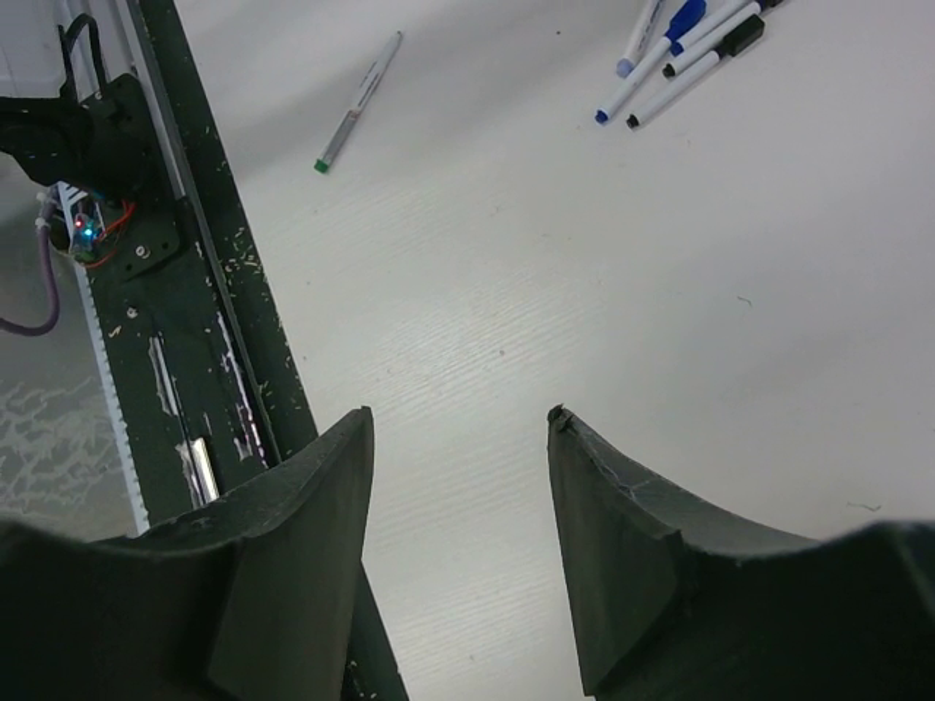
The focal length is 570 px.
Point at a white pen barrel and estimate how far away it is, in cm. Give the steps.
Position in the image: (703, 66)
Edges: (629, 125), (718, 56)
Size in the image = √((718 − 629)² + (125 − 56)²) = 113 px
Physical size ≈ 7.3 cm
Depth = focal length × physical size / size in the image = 570 × 7.3 / 113 = 36.8 cm
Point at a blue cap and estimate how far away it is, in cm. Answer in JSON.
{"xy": [680, 28], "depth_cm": 39.0}
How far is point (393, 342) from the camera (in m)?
0.419
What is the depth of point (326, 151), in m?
0.456
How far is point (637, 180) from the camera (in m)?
0.389
